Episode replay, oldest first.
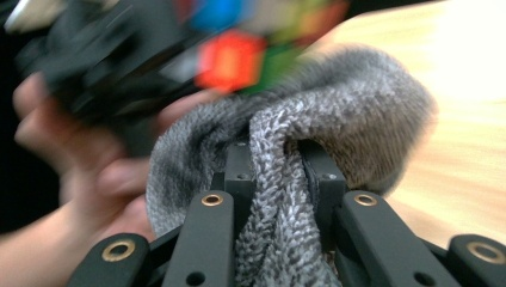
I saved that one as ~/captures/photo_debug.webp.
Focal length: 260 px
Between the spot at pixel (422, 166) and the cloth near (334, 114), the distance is 164mm.
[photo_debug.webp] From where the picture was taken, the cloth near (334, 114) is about 86mm away.
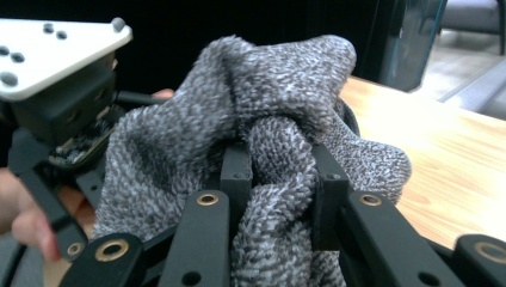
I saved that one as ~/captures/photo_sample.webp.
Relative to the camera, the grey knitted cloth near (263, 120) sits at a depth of 86mm.
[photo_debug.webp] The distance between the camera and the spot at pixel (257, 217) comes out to 76mm.
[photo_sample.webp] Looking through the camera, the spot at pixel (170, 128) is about 87mm away.
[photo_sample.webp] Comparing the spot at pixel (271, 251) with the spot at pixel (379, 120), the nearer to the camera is the spot at pixel (271, 251).
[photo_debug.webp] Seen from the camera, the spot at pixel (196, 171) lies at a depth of 103mm.
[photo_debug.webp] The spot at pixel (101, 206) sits 166mm from the camera.
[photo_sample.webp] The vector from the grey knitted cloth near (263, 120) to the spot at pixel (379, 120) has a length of 397mm.
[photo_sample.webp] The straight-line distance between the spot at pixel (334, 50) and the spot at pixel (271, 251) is 79mm.
